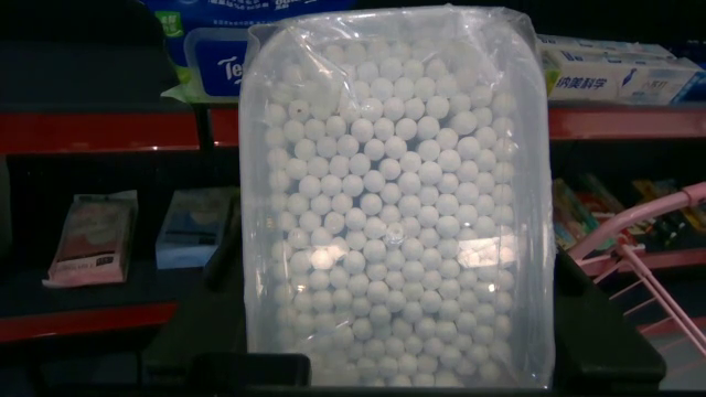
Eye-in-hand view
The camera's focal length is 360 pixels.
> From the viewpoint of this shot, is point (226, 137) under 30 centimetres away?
Nope
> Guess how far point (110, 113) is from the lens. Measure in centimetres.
Around 37.9 centimetres.
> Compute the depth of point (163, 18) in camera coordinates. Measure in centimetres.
The camera is 32.5 centimetres from point (163, 18).
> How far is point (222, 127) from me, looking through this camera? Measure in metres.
Somewhere near 0.397 metres.
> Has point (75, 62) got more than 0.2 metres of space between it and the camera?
Yep
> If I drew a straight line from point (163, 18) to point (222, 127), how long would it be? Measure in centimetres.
~11.3 centimetres
